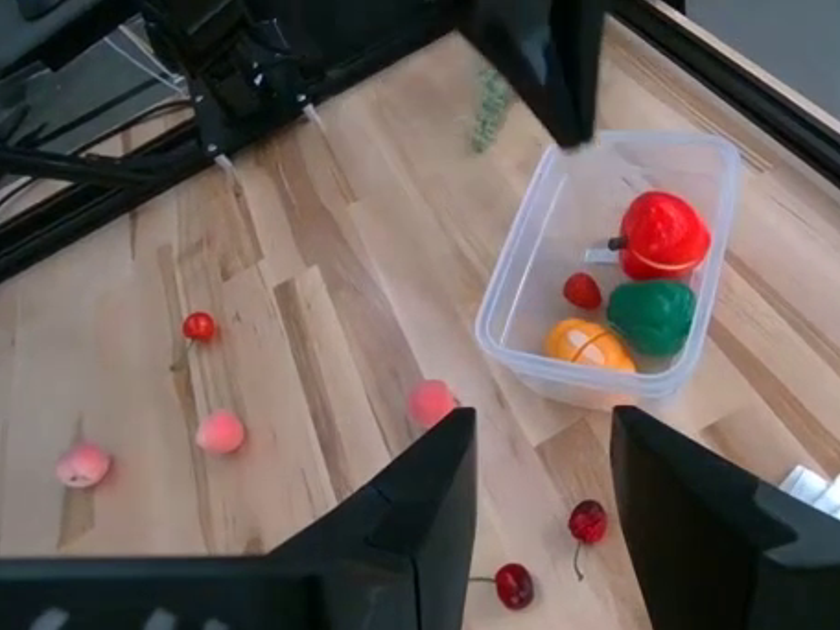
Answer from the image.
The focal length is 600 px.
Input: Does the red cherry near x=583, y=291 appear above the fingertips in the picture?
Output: Yes
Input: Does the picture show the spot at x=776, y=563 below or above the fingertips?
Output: Below
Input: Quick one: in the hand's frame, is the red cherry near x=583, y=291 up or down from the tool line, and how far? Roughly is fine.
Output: Down: 6 cm
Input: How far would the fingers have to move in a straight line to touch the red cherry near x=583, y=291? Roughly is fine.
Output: 31 cm
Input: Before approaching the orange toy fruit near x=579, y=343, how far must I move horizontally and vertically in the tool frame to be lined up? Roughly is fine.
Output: Right: 4 cm and down: 8 cm
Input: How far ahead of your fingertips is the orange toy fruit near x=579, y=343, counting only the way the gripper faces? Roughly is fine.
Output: 24 cm
